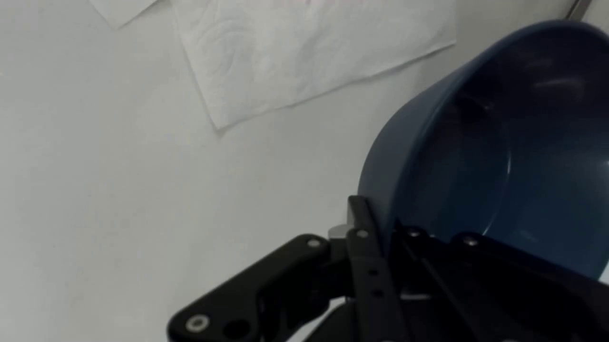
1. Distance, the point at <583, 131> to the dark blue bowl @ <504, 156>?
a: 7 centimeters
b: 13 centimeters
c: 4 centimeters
c
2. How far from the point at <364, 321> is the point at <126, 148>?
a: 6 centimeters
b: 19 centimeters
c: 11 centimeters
b
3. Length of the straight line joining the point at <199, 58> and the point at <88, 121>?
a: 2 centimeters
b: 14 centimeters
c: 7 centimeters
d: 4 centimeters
c
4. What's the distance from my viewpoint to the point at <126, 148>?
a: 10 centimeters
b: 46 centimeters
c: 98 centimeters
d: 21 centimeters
d
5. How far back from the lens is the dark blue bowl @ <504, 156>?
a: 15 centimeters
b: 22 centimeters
b
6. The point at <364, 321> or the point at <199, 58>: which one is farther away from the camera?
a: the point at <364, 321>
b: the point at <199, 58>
b
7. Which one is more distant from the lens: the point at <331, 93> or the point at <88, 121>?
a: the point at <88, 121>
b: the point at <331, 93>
b
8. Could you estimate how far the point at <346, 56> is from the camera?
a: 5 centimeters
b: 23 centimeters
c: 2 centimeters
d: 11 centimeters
b
